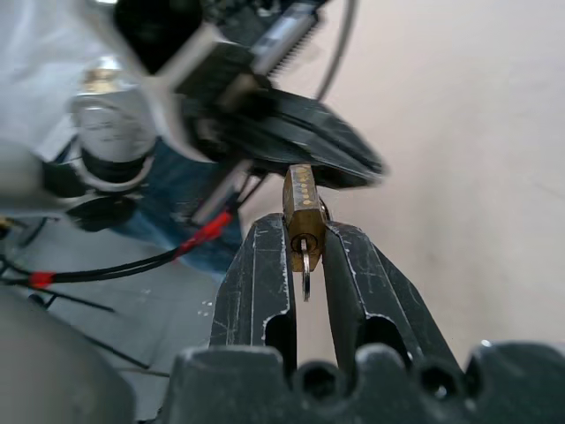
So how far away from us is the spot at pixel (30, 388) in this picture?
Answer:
Approximately 18.0 cm.
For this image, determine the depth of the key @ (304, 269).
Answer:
10.2 cm from the camera.
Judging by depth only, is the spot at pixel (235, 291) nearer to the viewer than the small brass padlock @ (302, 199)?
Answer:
Yes
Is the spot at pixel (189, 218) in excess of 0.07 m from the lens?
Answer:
Yes
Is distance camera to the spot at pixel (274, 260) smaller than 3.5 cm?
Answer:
No
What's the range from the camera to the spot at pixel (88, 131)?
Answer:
Around 24.2 cm.
